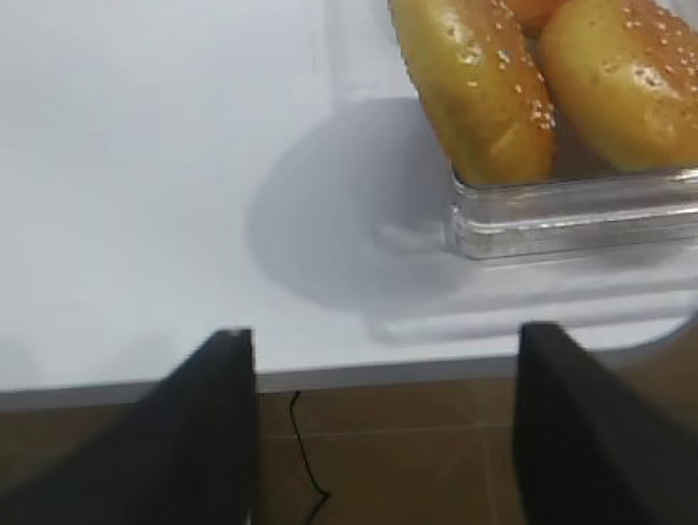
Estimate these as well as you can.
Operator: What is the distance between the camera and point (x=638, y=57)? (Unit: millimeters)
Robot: 266mm.
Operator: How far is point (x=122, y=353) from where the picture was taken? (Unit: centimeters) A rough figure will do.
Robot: 29cm.
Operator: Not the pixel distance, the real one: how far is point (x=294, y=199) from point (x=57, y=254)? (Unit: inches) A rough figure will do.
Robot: 4in.
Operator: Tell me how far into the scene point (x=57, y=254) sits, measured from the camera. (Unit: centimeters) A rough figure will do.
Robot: 31cm.
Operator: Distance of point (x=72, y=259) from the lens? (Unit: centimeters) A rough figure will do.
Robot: 31cm.
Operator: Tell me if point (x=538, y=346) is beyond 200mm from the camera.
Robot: No.
